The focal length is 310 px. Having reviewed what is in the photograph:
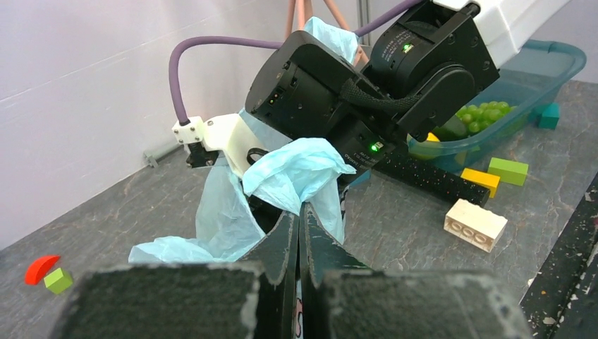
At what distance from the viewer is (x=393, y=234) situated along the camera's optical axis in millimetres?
442

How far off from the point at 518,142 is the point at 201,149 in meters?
0.542

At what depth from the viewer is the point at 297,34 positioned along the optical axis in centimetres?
19.6

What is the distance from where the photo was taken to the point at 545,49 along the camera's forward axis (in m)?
0.556

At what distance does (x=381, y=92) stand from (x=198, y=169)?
20.13 inches

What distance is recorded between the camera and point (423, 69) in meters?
0.196

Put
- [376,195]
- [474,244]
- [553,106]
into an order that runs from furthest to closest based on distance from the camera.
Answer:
[553,106]
[376,195]
[474,244]

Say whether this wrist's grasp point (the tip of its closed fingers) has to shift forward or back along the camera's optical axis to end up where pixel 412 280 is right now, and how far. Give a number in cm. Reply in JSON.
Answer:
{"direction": "back", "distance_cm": 11.7}

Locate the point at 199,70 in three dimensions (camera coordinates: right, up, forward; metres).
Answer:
(-0.243, 0.234, 0.709)

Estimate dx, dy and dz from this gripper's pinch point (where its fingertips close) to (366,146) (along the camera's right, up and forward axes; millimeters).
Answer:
(49, 37, 81)

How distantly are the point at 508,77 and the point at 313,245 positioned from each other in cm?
72.3

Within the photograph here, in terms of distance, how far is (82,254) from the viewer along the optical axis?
53.0cm

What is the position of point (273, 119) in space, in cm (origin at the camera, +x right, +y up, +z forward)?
(-2.1, 3.6, 21.0)

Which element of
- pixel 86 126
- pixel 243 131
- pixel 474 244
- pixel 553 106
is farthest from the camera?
pixel 86 126

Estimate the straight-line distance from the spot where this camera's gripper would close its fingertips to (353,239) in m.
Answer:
0.320

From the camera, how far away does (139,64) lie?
24.47 inches

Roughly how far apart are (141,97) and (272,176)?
0.637 m

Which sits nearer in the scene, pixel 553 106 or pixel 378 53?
pixel 378 53

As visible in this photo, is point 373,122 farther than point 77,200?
No

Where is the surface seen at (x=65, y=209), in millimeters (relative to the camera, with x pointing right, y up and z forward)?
(-497, -80, 628)

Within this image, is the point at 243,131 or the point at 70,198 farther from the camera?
the point at 70,198

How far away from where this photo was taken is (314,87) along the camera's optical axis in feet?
0.657

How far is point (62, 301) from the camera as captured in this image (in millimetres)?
465

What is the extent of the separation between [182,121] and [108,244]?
0.424m

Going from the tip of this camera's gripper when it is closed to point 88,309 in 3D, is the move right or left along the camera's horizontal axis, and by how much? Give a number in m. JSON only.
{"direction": "left", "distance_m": 0.019}

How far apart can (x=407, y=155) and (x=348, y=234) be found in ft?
0.536

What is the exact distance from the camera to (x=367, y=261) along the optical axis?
16.51 inches
